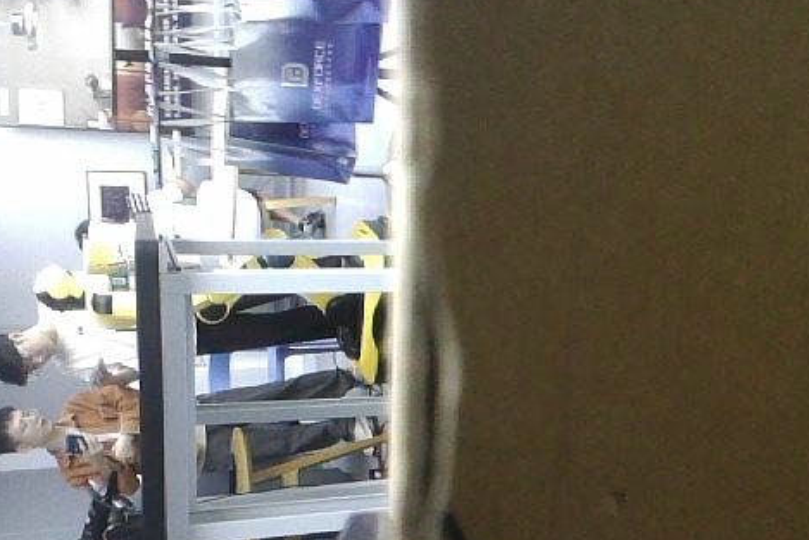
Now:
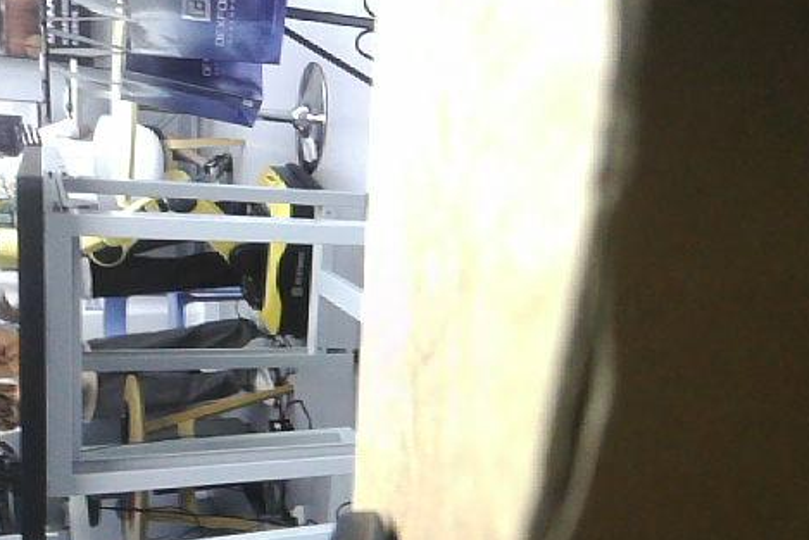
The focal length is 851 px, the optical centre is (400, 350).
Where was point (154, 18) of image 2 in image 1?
[255, 87]
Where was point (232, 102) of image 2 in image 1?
[327, 161]
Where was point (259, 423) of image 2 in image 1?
[358, 472]
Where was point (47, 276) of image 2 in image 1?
[163, 334]
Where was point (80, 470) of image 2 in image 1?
[195, 520]
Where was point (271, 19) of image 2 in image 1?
[365, 81]
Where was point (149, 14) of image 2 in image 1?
[250, 84]
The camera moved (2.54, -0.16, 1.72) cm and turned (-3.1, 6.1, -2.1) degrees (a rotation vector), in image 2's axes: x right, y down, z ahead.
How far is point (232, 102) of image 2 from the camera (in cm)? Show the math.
In image 1: (327, 161)
Lens distortion: small
Without the rotation = (327, 161) rotated by (3.1, -6.1, 2.1) degrees = (241, 105)
Disparity in x = 241 − 232 = 9 px, too small to triangulate
Depth ≈ 266.6 cm
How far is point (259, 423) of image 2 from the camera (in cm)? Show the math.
In image 1: (358, 472)
Lens distortion: small
Without the rotation = (358, 472) rotated by (3.1, -6.1, 2.1) degrees = (263, 423)
Disparity in x = 263 − 259 = 4 px, too small to triangulate
Depth ≈ 420.4 cm
